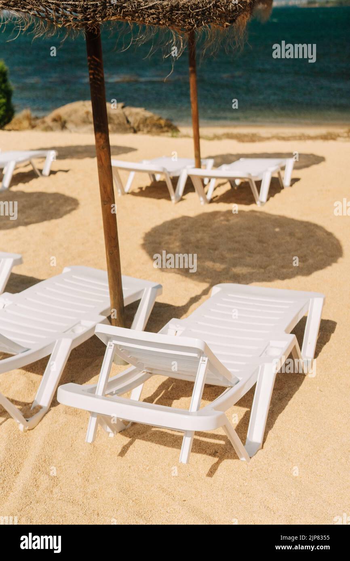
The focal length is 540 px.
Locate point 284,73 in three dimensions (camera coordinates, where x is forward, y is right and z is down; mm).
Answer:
(32688, 6612, -12551)

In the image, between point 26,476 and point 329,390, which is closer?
point 26,476

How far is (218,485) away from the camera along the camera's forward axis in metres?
2.62

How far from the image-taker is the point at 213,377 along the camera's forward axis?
109 inches

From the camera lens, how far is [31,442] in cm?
295

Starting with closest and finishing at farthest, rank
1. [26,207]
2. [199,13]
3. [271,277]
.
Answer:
1. [199,13]
2. [271,277]
3. [26,207]

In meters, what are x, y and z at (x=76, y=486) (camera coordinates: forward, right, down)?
(2.64, -0.48, 1.01)

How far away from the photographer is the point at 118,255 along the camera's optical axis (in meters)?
3.54

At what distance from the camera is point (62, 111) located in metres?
15.3

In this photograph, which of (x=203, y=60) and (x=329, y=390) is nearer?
(x=329, y=390)

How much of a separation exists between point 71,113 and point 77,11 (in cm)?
1324

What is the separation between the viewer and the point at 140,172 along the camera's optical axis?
8.66 meters

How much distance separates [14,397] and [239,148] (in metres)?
7.74

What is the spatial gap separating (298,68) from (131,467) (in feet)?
110

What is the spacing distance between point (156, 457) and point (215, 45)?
2666 mm

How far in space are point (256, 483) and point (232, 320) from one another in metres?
1.20

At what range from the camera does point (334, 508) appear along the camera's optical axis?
8.05 ft

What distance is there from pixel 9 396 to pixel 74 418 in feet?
1.73

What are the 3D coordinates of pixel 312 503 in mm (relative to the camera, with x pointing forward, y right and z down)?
(2484, 633, 1028)

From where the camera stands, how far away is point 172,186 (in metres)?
7.14

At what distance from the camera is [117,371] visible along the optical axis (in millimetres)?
3672

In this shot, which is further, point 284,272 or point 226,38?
point 284,272

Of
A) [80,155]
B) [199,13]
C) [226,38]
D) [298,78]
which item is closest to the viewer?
[199,13]
